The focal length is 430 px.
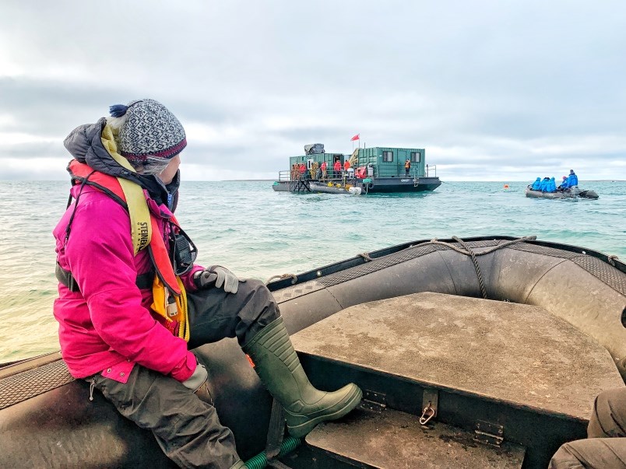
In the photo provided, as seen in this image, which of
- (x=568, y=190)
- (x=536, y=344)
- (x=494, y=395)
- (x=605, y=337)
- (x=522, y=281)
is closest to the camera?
(x=494, y=395)

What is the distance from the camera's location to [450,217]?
74.8 feet

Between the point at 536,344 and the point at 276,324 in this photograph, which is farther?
the point at 536,344

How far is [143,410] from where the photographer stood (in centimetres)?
142

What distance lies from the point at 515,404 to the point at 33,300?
7.57m

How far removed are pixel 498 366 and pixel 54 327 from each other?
19.6 ft

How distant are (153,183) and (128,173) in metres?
0.14

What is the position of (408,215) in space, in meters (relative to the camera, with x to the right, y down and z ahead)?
(5.19, -1.06, 23.14)

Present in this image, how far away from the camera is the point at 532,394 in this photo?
163cm

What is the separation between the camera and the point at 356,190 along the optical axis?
36219 mm

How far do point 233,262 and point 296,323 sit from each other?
7970 millimetres

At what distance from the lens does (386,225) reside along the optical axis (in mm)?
18234

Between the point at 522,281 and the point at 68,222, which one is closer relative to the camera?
the point at 68,222

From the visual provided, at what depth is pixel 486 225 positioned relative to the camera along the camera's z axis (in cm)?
1925

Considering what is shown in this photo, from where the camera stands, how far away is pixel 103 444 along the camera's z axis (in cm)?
147

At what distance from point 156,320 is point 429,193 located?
48399 millimetres

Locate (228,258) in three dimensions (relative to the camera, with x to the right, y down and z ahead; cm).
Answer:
(-214, 61, 1079)

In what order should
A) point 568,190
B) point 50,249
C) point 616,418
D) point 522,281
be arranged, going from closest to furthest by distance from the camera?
point 616,418
point 522,281
point 50,249
point 568,190

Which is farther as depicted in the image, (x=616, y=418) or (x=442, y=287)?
(x=442, y=287)

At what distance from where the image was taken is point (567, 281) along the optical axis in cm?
315

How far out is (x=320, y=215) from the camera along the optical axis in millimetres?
22625

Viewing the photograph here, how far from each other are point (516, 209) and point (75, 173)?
1159 inches

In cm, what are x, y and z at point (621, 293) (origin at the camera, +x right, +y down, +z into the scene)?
(199, 38, 274)
